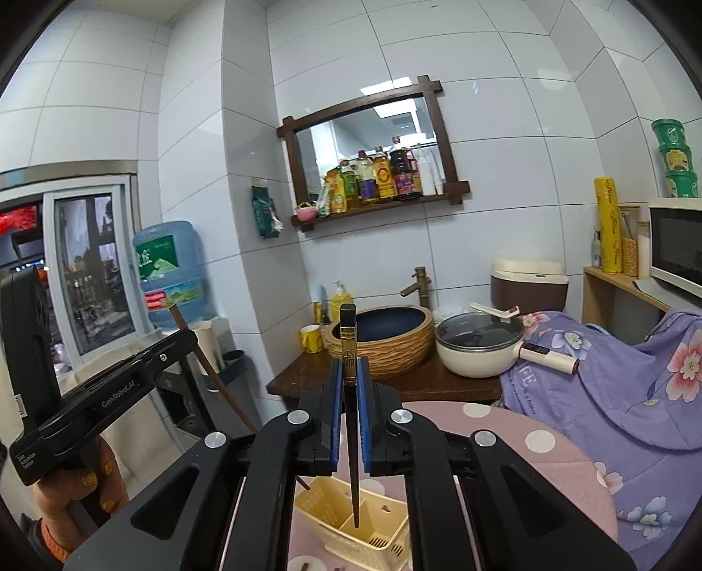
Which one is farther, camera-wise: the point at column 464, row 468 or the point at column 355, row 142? the point at column 355, row 142
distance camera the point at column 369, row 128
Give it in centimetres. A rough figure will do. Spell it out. one hundred two centimetres
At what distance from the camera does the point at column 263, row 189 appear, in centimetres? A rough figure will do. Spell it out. one hundred centimetres
